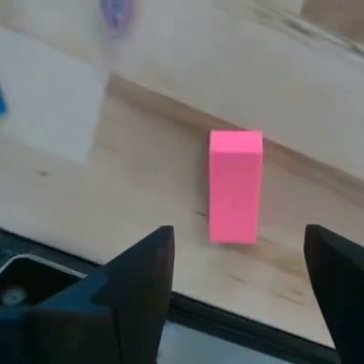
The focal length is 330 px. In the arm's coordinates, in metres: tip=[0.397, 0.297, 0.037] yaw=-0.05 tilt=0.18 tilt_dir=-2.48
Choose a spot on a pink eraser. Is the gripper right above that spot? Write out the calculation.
Pink eraser: pixel (236, 186)
Spot straight below the gripper: (248, 193)
Gap right in the image ≈ -0.005 m
Gap up in the image ≈ 0.003 m
Image right, in the arm's axes = (cos(yaw), sin(yaw)) = (cos(-0.05), sin(-0.05)) = (0.999, -0.050)
Image up, in the arm's axes = (-sin(yaw), cos(yaw)) = (0.050, 0.999)
Move = gap right * image right + gap up * image up = -0.005 * (0.999, -0.050) + 0.003 * (0.050, 0.999) = (-0.005, 0.003) m
Goal = tip + move = (0.397, 0.297) + (-0.005, 0.003) = (0.392, 0.300) m
Length of the move = sqrt((-0.005)^2 + 0.003^2) = 0.006 m
Lined up (within 0.02 m)? 0.006 < 0.02, so yes
